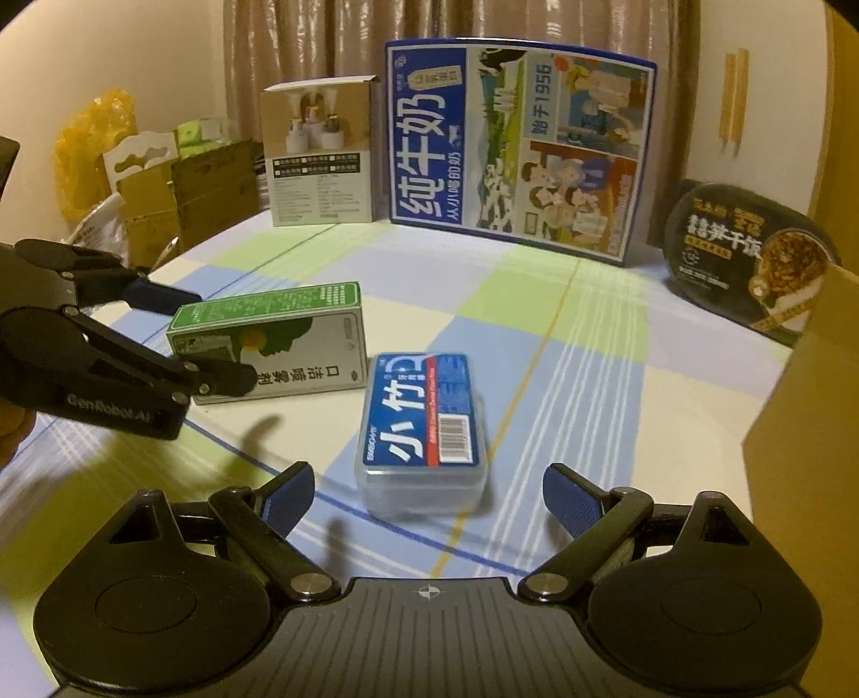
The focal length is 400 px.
Query: If each half of the frame held a separate inventory, which half's inventory, right or left, would be missing the black meal bowl seen at (x=752, y=263)?
A: right
B: left
Result: B
Query: Which side should I shove the black meal bowl seen at (x=752, y=263) from, left or right, so it slides out of the frame across the closer side edge?
A: left
B: right
Result: A
Query: If you moved each item into the custom-cut foam slot meant for the other, which would refuse to go in, the blue label seen at (x=424, y=430) or the big blue milk box seen at (x=518, y=145)?
A: the big blue milk box
B: the blue label
Result: A
